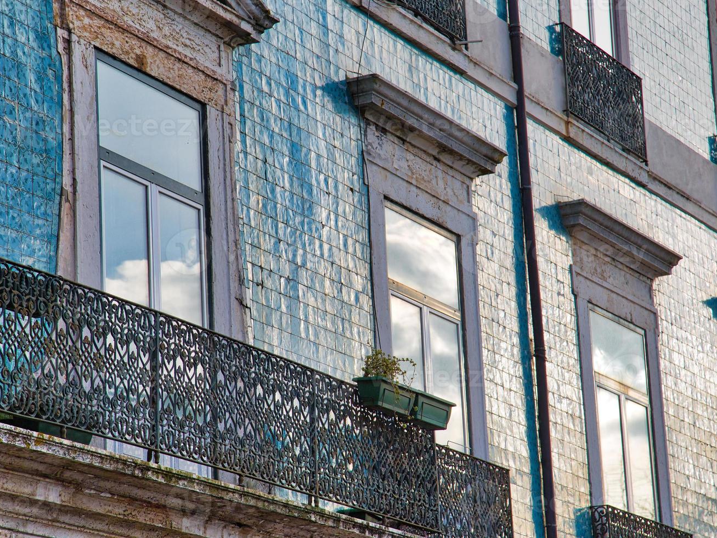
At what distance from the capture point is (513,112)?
25.3 metres

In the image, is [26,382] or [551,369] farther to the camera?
[551,369]

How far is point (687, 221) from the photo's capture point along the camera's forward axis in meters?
29.4

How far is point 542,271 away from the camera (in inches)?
977

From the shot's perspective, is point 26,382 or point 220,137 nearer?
point 26,382

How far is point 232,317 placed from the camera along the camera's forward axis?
18956mm

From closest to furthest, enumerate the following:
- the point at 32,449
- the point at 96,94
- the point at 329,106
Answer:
the point at 32,449 → the point at 96,94 → the point at 329,106

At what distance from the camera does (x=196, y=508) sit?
16.5m

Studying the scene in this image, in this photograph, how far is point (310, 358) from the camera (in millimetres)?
20064

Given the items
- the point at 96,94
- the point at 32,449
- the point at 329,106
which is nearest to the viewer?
the point at 32,449

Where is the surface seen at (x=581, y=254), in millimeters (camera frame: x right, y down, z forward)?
(1681, -109, 25853)

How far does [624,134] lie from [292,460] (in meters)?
10.8

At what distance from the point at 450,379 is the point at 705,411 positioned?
6.16 m

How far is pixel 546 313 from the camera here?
24.7m

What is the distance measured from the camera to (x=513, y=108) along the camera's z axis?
83.1ft

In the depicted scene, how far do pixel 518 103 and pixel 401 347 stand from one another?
3.89 metres

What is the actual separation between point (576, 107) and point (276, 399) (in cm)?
925

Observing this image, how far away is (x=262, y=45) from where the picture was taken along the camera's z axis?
2053cm

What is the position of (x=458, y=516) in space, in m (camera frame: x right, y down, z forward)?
(0.60, 1.48, 20.61)

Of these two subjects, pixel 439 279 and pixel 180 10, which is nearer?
pixel 180 10

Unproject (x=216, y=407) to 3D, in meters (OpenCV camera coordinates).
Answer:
(-0.69, 0.67, 16.77)

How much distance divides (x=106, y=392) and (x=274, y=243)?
473 centimetres

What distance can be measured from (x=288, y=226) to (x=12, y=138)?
149 inches
